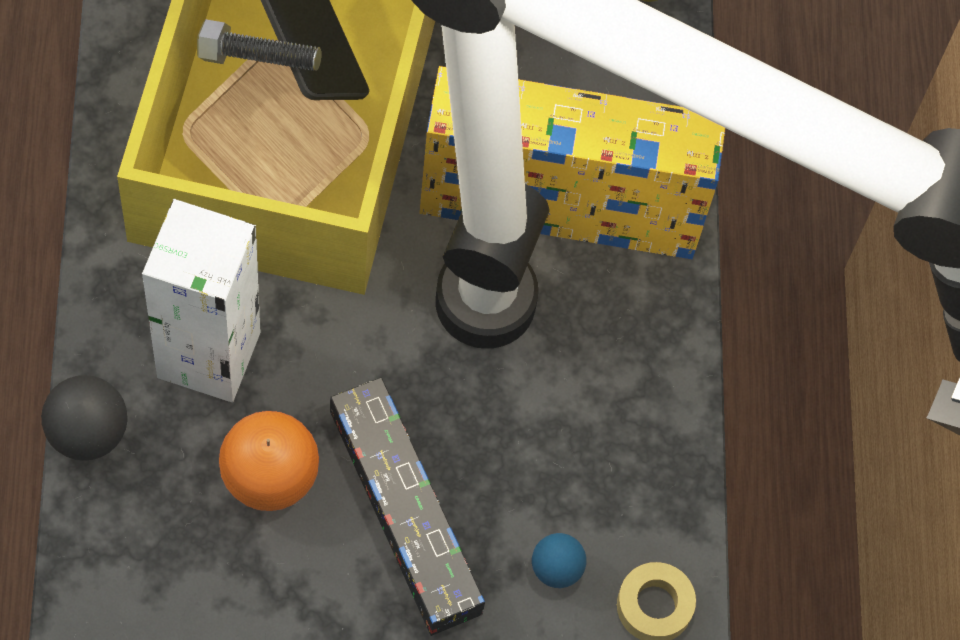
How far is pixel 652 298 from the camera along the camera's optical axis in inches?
83.49

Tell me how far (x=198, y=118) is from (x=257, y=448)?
0.983 ft

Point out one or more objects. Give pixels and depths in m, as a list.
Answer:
- tray [274,135]: 2.116 m

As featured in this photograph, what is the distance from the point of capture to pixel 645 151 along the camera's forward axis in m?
2.007

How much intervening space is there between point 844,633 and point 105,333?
98.9 centimetres

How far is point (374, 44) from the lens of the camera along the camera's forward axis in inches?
86.44

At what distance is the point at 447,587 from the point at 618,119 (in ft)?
1.275

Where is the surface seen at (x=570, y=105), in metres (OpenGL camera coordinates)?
(0.071, 0.168, -2.019)

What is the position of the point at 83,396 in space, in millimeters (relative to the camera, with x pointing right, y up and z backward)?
(-306, -59, -1985)

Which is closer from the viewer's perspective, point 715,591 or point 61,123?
point 715,591

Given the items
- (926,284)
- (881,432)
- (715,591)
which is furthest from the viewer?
(881,432)

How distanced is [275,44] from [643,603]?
0.532 meters

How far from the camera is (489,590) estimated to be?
201.3cm

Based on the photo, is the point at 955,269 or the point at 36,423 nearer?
the point at 955,269

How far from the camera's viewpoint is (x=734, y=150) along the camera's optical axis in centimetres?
293.3

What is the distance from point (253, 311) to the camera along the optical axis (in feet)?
6.618

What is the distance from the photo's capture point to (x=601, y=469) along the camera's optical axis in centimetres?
205.8

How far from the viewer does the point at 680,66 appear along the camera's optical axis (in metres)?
1.634
